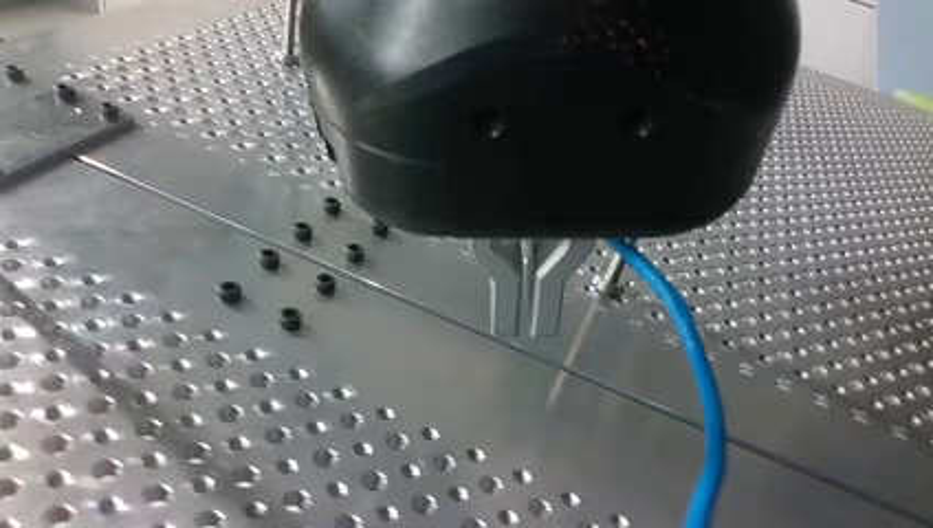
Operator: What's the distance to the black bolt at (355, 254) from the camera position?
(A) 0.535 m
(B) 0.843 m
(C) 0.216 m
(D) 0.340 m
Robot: D
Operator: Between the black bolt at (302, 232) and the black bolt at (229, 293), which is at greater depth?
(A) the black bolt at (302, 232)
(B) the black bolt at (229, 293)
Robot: A
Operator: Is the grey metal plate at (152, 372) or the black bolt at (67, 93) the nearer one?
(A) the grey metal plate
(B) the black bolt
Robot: A
